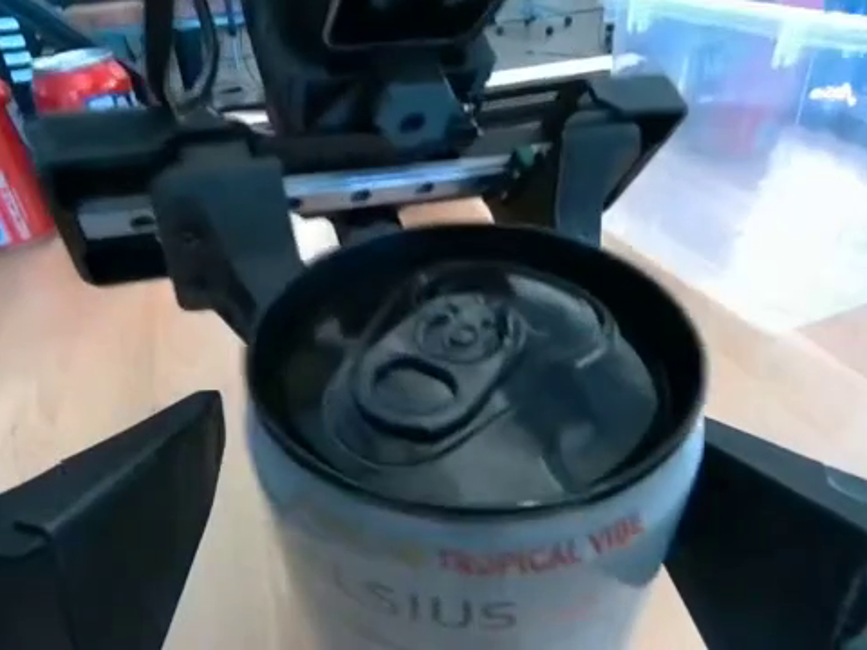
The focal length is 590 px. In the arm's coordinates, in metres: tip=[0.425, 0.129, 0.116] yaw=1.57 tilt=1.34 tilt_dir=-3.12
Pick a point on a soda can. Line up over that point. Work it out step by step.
Soda can: pixel (477, 378)
Spot straight below the gripper: (428, 426)
Gap right in the picture ≈ 0.007 m
Gap up in the picture ≈ -0.015 m, ignoring height (the point only appears above the landing spot because of the viewpoint)
Picture right, in the arm's axes = (cos(yaw), sin(yaw)) = (cos(1.57), sin(1.57)) = (0.001, 1.000)
Picture up, in the arm's axes = (-sin(yaw), cos(yaw)) = (-1.000, 0.001)
Move = gap right × picture right + gap up × picture up = 0.007 × (0.001, 1.000) + (-0.015) × (-1.000, 0.001) = (0.015, 0.007) m
Target = tip + move = (0.425, 0.129) + (0.015, 0.007) = (0.440, 0.136) m
Length of the move = √(0.015² + 0.007²) = 0.017 m
Lined up before moving (within 0.02 m)? 0.017 < 0.02, so yes
